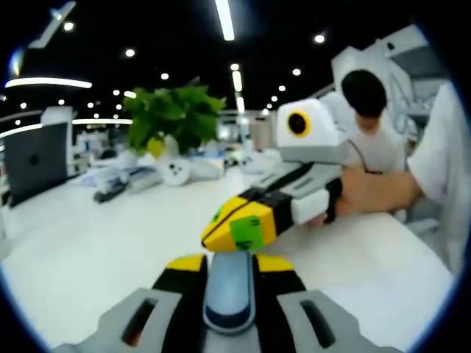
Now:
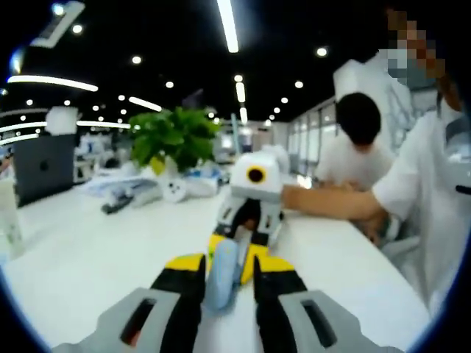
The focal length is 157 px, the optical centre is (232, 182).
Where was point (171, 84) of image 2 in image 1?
[166, 76]
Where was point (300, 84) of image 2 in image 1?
[298, 72]
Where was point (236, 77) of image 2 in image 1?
[233, 66]
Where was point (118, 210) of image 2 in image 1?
[112, 198]
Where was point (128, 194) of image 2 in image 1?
[123, 180]
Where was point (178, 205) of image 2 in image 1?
[180, 188]
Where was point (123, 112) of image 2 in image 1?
[118, 107]
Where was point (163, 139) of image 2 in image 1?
[162, 115]
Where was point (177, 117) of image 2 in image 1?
[177, 94]
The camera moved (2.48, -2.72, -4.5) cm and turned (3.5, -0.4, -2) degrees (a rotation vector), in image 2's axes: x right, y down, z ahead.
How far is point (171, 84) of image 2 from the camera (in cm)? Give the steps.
Same point in image 1: (166, 76)
Lens distortion: too large to triangulate
Depth ≈ 342.5 cm
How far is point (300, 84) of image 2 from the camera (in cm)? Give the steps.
Same point in image 1: (298, 72)
Lens distortion: too large to triangulate
Depth ≈ 314.8 cm
